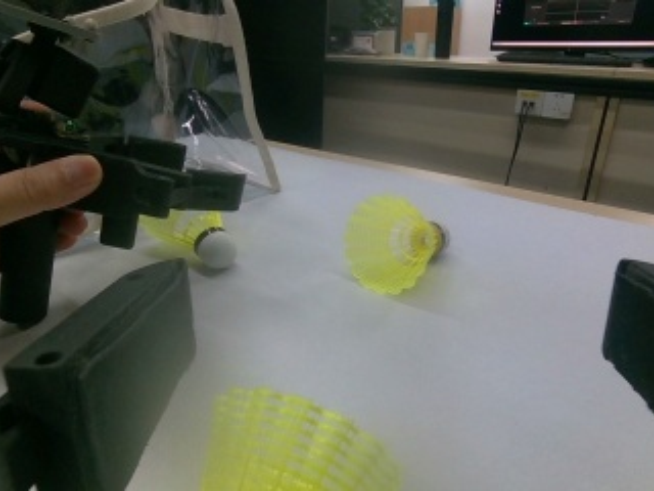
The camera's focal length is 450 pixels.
Question: Is point <483, 309> nearer than 0.1m to the camera or not?
Answer: no

Question: Estimate the camera's range to point <530, 113>. Answer in meters. Tell me briefly.
Answer: Maybe 1.378m.

Question: I'd like the distance from the camera to point <238, 189>. Answer in meters. Tell me briefly.
Answer: Maybe 0.273m.

Question: I'd like the distance from the camera to point <503, 209>. Answer in meters. Answer in a sentence.
Answer: The depth is 0.421m.

